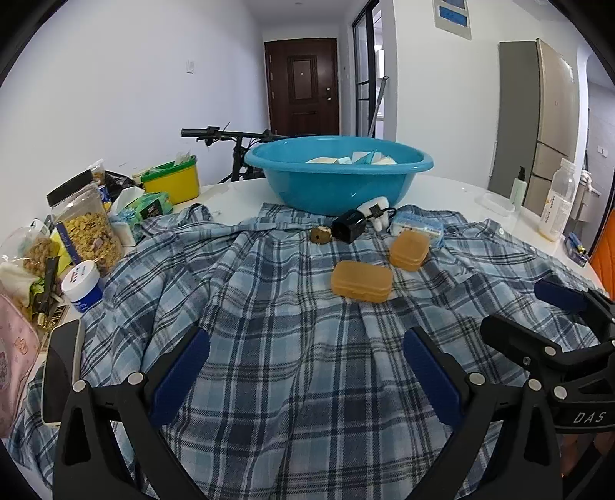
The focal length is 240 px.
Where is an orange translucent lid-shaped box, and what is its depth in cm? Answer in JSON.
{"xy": [353, 280], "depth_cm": 23.1}
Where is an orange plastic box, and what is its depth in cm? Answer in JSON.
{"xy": [411, 247], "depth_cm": 27.1}
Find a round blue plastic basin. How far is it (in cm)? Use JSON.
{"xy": [317, 188], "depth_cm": 32.0}
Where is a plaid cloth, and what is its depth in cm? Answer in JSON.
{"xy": [306, 401], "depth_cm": 15.0}
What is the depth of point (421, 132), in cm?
136.3
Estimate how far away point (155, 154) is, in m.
0.793
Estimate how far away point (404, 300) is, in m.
0.221
